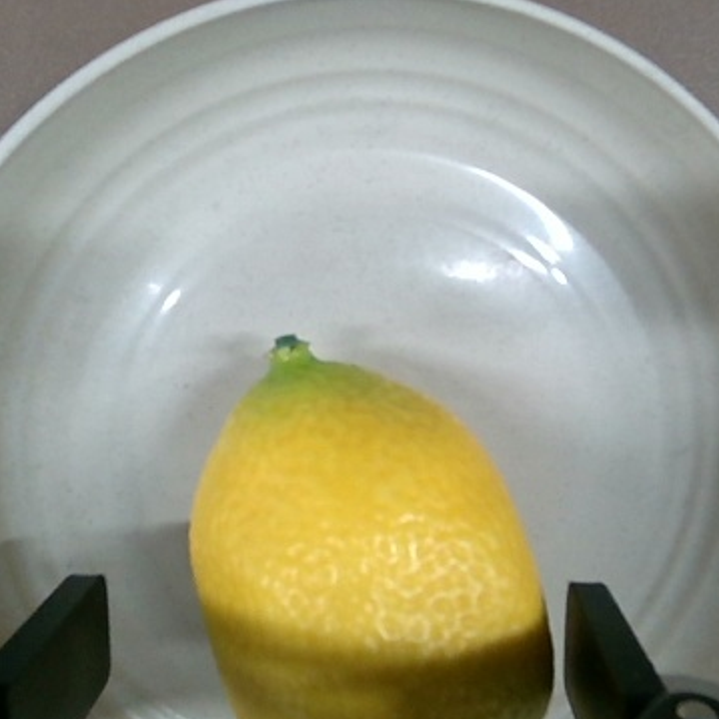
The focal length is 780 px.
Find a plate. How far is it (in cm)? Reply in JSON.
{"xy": [427, 177], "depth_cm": 15.9}
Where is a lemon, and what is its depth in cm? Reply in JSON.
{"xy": [369, 581], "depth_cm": 11.8}
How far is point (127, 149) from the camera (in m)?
0.146
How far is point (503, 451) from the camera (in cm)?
16.7
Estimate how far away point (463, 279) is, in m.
0.163
